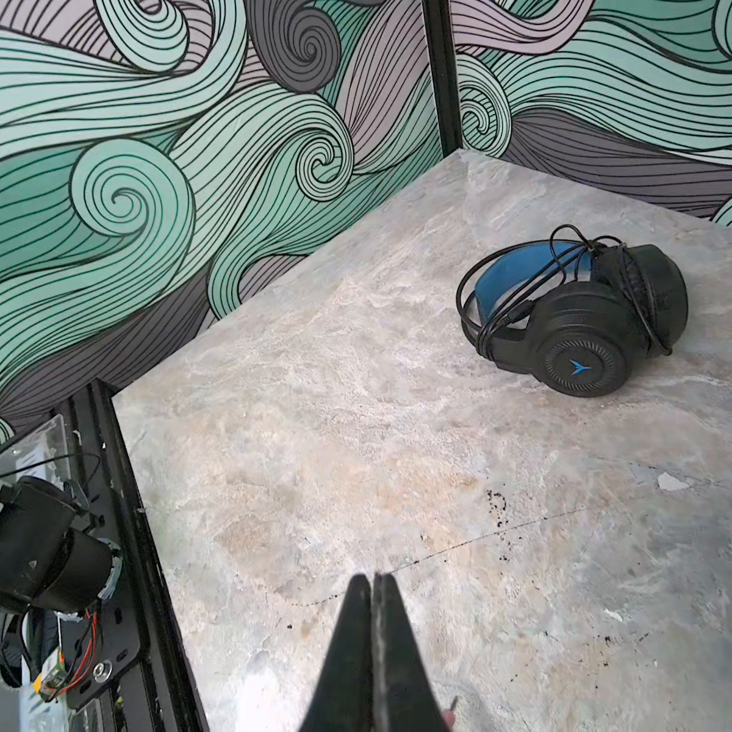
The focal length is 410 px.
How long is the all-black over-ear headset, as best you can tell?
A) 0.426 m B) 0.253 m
B)

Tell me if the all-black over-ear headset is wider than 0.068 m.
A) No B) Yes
B)

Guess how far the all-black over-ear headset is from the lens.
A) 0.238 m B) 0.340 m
B)

